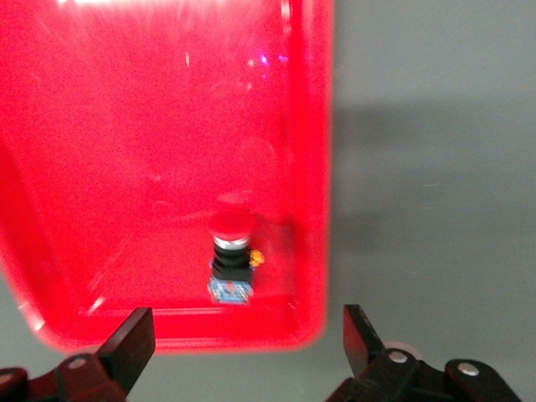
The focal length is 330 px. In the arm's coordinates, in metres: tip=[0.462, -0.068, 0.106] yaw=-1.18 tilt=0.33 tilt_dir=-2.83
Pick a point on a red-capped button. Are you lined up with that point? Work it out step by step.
Red-capped button: pixel (231, 225)
Going straight down, the gripper lands at: (261, 224)
Gap right in the image ≈ -0.024 m
Gap up in the image ≈ 0.000 m
Image right, in the arm's axes = (cos(yaw), sin(yaw)) = (cos(-1.18), sin(-1.18)) = (0.381, -0.925)
Image up, in the arm's axes = (-sin(yaw), cos(yaw)) = (0.925, 0.381)
Move = gap right × image right + gap up × image up = -0.024 × (0.381, -0.925) + 0.000 × (0.925, 0.381) = (-0.009, 0.022) m
Target = tip + move = (0.462, -0.068) + (-0.009, 0.022) = (0.453, -0.046) m
Length of the move = √((-0.009)² + 0.022²) = 0.024 m
Lined up (within 0.02 m)? 0.024 ≥ 0.02, so no
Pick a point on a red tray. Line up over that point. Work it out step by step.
Red tray: pixel (153, 115)
Going straight down, the gripper lands at: (261, 224)
Gap right in the image ≈ -0.075 m
Gap up in the image ≈ 0.089 m
Image right, in the arm's axes = (cos(yaw), sin(yaw)) = (cos(-1.18), sin(-1.18)) = (0.381, -0.925)
Image up, in the arm's axes = (-sin(yaw), cos(yaw)) = (0.925, 0.381)
Move = gap right × image right + gap up × image up = -0.075 × (0.381, -0.925) + 0.089 × (0.925, 0.381) = (0.054, 0.103) m
Target = tip + move = (0.462, -0.068) + (0.054, 0.103) = (0.516, 0.035) m
Length of the move = √(0.054² + 0.103²) = 0.116 m
Lined up already (within 0.02 m)? 0.116 ≥ 0.02, so no
